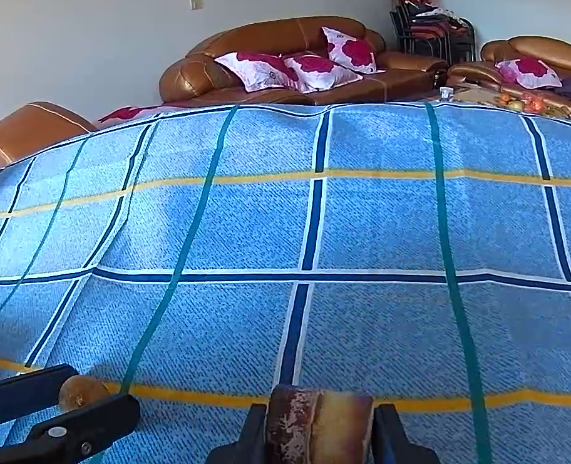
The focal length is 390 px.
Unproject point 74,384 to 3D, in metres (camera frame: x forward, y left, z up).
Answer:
(0.140, 0.095, -0.061)

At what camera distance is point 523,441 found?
0.105 metres

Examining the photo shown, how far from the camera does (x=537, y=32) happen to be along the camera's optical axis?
2733 millimetres

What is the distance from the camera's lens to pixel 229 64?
216.0 centimetres

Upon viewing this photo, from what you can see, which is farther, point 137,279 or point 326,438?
point 137,279

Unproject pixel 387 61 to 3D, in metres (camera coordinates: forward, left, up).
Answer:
(2.936, -0.804, 1.474)

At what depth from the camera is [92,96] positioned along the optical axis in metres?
2.050

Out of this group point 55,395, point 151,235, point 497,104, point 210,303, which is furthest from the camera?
point 497,104

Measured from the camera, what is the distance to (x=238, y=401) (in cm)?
14.8

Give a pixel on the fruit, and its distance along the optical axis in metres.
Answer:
(80, 390), 0.139 metres

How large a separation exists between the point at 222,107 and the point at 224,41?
7.833 ft

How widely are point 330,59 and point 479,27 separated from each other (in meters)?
1.878

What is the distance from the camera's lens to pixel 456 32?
3.071 m

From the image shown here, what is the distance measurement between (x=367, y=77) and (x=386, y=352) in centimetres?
267.8

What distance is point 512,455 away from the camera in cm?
10.2

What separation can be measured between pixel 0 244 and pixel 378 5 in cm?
406.9

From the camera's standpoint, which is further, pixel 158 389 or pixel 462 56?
pixel 462 56

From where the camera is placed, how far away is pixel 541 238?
0.199m
